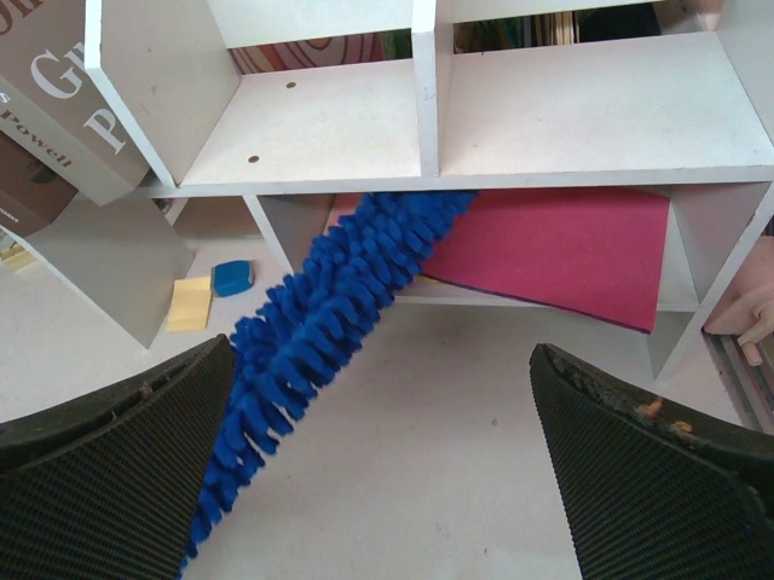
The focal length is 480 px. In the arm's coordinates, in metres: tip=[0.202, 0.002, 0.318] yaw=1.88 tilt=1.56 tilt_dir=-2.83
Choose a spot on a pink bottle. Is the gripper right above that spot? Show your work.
Pink bottle: pixel (743, 313)
Where the gripper would land: (450, 554)
Gap right in the image ≈ 0.285 m
Gap up in the image ≈ 0.184 m
Image right, in the arm's axes = (cos(yaw), sin(yaw)) = (cos(1.88), sin(1.88)) = (-0.304, 0.953)
Image up, in the arm's axes = (-sin(yaw), cos(yaw)) = (-0.953, -0.304)
Move = gap right × image right + gap up × image up = 0.285 × (-0.304, 0.953) + 0.184 × (-0.953, -0.304) = (-0.262, 0.216) m
Target = tip + move = (0.202, 0.002) + (-0.262, 0.216) = (-0.060, 0.218) m
Distance to move = √((-0.262)² + 0.216²) = 0.340 m
Lined up (within 0.02 m)? 0.340 ≥ 0.02, so no
